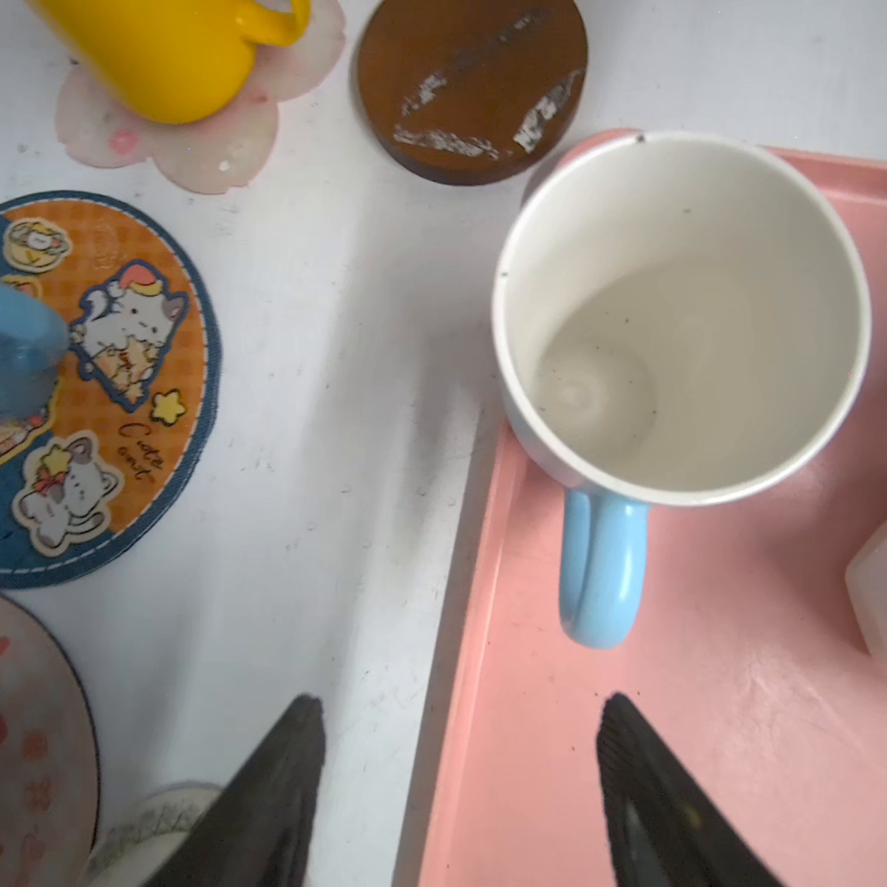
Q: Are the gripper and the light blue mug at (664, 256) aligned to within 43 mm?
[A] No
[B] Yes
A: A
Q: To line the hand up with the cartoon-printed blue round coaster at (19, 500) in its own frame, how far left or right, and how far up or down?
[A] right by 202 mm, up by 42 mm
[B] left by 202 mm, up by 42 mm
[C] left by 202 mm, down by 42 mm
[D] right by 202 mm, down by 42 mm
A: C
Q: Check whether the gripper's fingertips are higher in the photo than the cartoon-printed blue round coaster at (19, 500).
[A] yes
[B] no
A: B
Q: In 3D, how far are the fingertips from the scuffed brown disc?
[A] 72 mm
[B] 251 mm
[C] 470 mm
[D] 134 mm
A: B
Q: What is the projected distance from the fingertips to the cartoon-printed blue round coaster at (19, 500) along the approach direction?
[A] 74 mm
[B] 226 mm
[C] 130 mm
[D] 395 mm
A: C
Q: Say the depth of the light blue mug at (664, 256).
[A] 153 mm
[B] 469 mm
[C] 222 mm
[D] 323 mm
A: A
